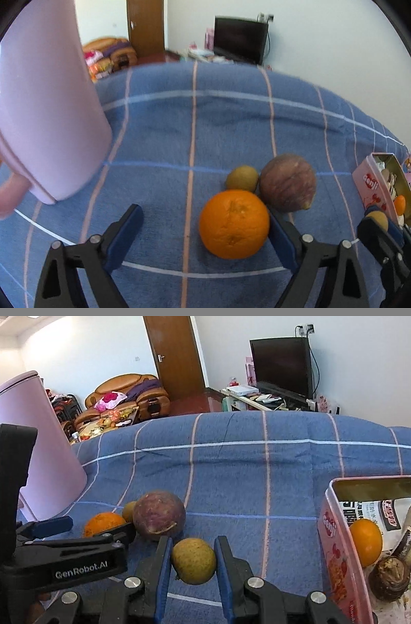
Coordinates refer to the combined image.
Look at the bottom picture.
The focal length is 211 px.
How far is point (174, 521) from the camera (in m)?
0.18
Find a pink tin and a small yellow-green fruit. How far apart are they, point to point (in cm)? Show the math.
Pink tin: at (331, 546), depth ≈ 13.2 cm
Small yellow-green fruit: at (194, 561), depth ≈ 10.1 cm
Difference in the image plane ≈ 10.7 cm
Depth difference = 13.2 - 10.1 = 3.1 cm
Total distance = √(difference in the image plane² + depth difference²) = √(10.7² + 3.1²) = 11.1 cm
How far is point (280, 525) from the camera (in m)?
0.18
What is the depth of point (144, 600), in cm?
7.0
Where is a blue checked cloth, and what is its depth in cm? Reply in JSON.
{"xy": [257, 471], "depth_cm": 22.6}
